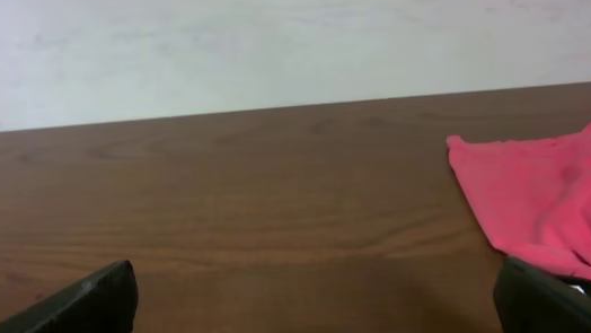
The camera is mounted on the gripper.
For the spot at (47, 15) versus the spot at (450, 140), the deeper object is the spot at (47, 15).
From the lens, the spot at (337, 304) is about 28.6 centimeters away.
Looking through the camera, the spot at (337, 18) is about 53.7 centimeters away.
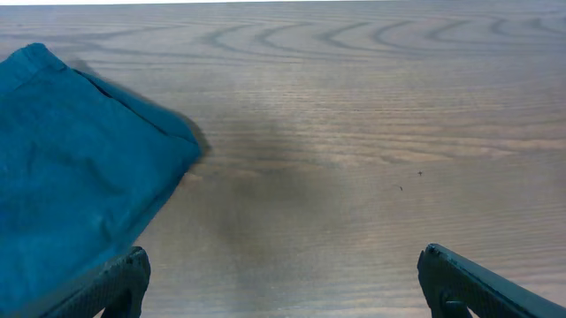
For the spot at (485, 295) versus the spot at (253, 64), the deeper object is the spot at (253, 64).
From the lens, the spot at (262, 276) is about 31.9 centimeters away.
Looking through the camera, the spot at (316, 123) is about 41.7 centimeters away.
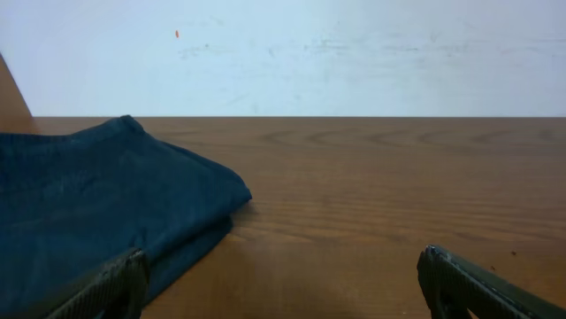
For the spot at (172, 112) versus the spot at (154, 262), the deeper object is the spot at (172, 112).
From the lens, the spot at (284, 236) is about 32.8 centimeters away.
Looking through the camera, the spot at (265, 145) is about 51.2 centimeters away.
